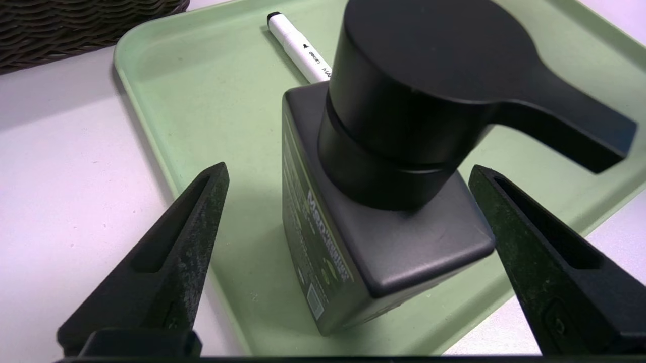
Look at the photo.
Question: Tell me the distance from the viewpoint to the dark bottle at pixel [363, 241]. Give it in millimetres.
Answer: 67 millimetres.

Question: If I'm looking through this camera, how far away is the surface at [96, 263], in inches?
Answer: 6.3 inches.

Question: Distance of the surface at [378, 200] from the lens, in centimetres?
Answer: 6.9 centimetres.

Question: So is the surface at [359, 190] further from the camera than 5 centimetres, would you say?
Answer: Yes.

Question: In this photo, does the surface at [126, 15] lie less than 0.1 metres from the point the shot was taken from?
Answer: No.

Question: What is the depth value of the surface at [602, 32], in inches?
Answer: 11.4 inches.

